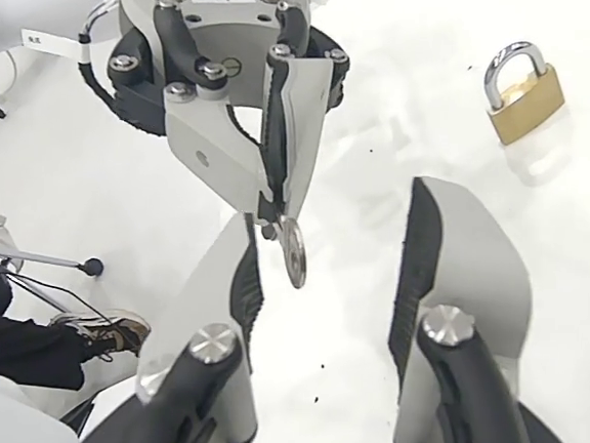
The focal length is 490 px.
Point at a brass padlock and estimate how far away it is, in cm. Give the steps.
Location: (530, 102)
Opposite edges: (489, 105), (554, 70)
Apparent size = √((554 − 489)² + (105 − 70)²) = 74 px
Real size ≈ 4.1 cm
Distance = focal length × real size / apparent size = 490 × 4.1 / 74 = 27.1 cm
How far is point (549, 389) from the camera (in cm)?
23.1
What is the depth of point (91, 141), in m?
2.482
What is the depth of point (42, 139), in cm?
288.2
